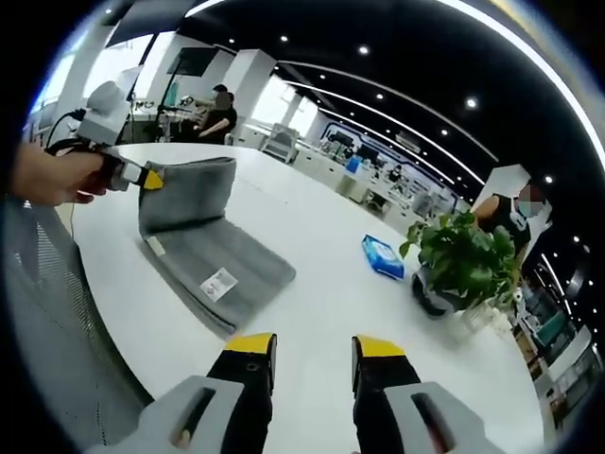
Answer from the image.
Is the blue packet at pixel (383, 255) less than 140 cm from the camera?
Yes
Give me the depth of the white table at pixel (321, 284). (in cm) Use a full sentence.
The white table at pixel (321, 284) lies at roughly 38 cm from the camera.
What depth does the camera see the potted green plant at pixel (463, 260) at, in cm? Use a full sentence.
Looking through the camera, the potted green plant at pixel (463, 260) is about 38 cm away.
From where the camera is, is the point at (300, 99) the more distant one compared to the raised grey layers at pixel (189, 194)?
Yes
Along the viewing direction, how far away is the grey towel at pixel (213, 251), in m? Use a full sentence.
The grey towel at pixel (213, 251) appears at a camera distance of 0.29 m.
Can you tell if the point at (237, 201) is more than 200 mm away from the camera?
Yes
